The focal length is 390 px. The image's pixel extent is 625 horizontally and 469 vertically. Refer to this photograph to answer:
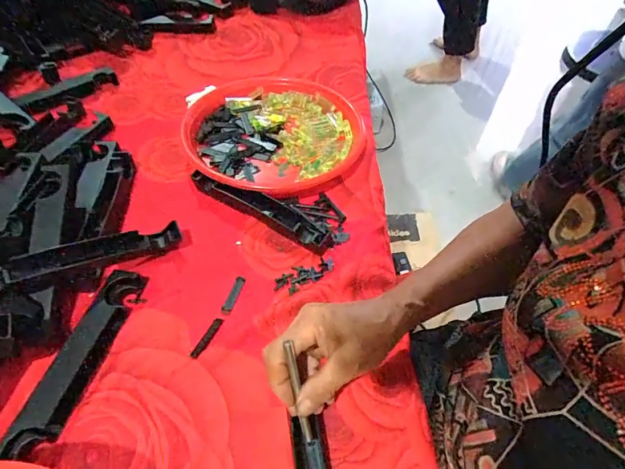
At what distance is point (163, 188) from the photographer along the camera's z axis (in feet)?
1.726

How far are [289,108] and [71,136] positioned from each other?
33.0 centimetres

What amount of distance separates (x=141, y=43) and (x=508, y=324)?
81.0 centimetres

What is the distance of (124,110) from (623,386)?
2.334ft

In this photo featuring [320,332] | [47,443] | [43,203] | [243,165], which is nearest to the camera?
[320,332]

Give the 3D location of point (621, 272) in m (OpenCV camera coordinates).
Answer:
(0.159, 0.020, 0.201)

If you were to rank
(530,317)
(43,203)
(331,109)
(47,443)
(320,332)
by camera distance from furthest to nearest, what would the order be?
(331,109) → (43,203) → (47,443) → (320,332) → (530,317)

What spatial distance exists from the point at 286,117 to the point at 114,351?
405mm

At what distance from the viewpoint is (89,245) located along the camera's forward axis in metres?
0.405

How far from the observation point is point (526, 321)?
24.4 cm

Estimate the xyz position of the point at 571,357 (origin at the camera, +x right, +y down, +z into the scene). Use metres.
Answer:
(0.135, 0.064, 0.204)

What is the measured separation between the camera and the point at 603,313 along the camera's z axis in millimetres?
199

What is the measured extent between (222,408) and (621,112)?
1.205 ft

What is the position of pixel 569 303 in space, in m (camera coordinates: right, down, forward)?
(0.144, 0.039, 0.219)

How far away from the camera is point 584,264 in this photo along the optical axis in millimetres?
227

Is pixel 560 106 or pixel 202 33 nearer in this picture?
pixel 202 33

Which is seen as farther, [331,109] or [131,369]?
[331,109]

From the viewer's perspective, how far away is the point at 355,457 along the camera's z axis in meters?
0.322

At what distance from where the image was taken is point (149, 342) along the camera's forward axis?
387 mm

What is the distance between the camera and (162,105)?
0.639 metres

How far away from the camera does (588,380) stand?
7.69 inches

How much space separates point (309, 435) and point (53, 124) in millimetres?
572

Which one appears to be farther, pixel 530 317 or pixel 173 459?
pixel 173 459
